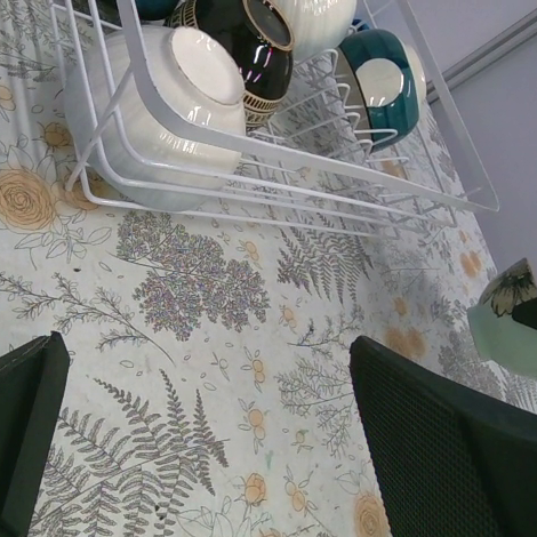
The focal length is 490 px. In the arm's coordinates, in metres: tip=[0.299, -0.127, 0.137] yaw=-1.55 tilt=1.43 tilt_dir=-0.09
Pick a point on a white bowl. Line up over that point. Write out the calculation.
White bowl: at (197, 79)
Spot straight below the gripper: (41, 421)
Gap right in the image: about 0.018 m
Gap up in the image: about 0.169 m
Image right, in the arm's axes = (cos(yaw), sin(yaw)) = (cos(-1.55), sin(-1.55)) = (0.021, -1.000)
Image up, in the arm's axes = (-sin(yaw), cos(yaw)) = (1.000, 0.021)
Move = gap right * image right + gap up * image up = 0.018 * (0.021, -1.000) + 0.169 * (1.000, 0.021) = (0.169, -0.014) m
Goal = tip + move = (0.299, -0.127) + (0.169, -0.014) = (0.468, -0.141) m
Length of the move = sqrt(0.169^2 + (-0.014)^2) = 0.170 m
Lined up before moving (within 0.02 m)? 0.170 >= 0.02, so no
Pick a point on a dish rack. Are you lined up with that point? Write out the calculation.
Dish rack: at (361, 202)
Spot straight below the gripper: (41, 421)
Gap right in the image: about 0.186 m
Gap up in the image: about 0.178 m
Image right, in the arm's axes = (cos(yaw), sin(yaw)) = (cos(-1.55), sin(-1.55)) = (0.021, -1.000)
Image up, in the arm's axes = (-sin(yaw), cos(yaw)) = (1.000, 0.021)
Move = gap right * image right + gap up * image up = 0.186 * (0.021, -1.000) + 0.178 * (1.000, 0.021) = (0.182, -0.182) m
Goal = tip + move = (0.299, -0.127) + (0.182, -0.182) = (0.481, -0.309) m
Length of the move = sqrt(0.182^2 + (-0.182)^2) = 0.257 m
Lined up (within 0.02 m)? 0.257 >= 0.02, so no
